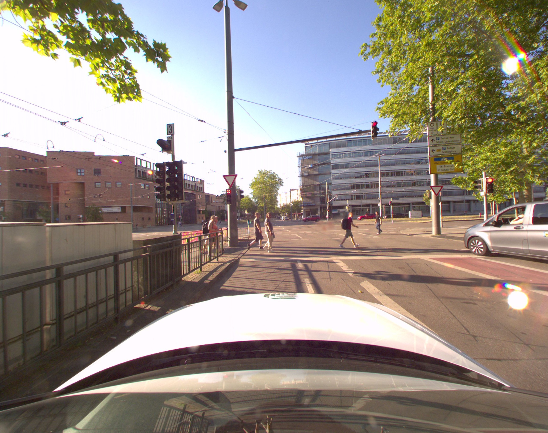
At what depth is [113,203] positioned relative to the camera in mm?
56075

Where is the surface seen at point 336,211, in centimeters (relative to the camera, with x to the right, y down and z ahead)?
(1890, -111, 6585)

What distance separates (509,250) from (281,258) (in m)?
7.24

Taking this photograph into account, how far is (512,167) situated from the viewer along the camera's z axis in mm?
11503

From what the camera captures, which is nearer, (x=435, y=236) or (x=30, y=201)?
(x=435, y=236)

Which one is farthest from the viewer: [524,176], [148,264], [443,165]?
[443,165]

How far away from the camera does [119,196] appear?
56.4 m

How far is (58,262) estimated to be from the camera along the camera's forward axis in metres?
2.31

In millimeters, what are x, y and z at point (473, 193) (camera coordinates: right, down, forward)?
(11688, -1269, 12265)

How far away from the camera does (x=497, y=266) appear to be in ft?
18.9

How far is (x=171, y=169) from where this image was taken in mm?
6928

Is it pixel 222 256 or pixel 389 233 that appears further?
pixel 389 233

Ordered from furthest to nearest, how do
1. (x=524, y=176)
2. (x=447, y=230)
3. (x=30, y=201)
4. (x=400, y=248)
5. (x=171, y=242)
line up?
1. (x=30, y=201)
2. (x=447, y=230)
3. (x=524, y=176)
4. (x=400, y=248)
5. (x=171, y=242)

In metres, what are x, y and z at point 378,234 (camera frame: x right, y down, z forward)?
(7.72, 1.47, 15.68)

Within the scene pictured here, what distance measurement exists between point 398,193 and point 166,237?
69.1m

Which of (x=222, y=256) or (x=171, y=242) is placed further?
(x=222, y=256)

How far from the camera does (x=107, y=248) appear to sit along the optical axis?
2.95 metres

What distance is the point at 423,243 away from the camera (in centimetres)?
1053

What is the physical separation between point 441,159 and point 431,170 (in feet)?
2.99

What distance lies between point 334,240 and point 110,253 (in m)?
11.9

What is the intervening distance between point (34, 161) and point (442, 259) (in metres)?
87.8

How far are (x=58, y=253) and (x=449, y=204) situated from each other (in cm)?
8075

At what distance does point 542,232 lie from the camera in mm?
5563
